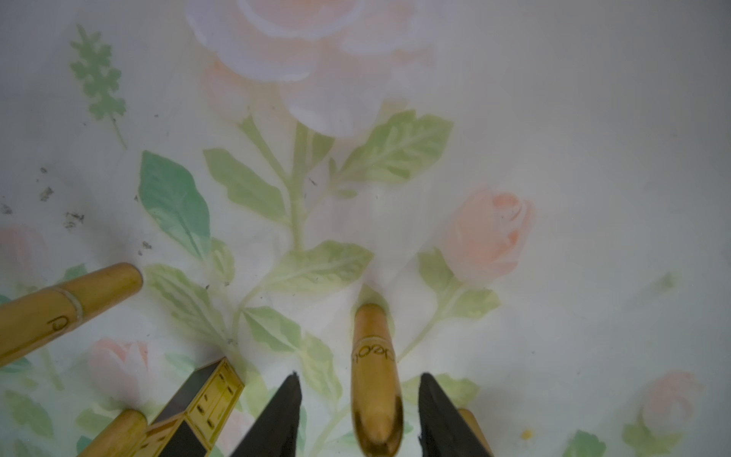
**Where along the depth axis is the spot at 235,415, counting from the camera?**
16.2 cm

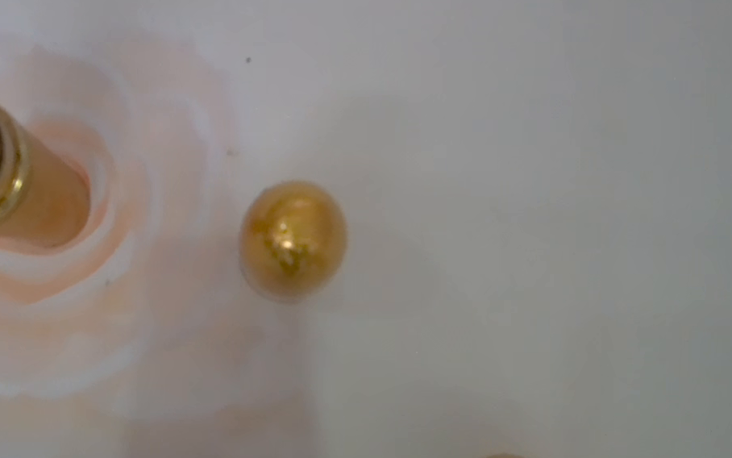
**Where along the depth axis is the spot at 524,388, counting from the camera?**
12.1 cm

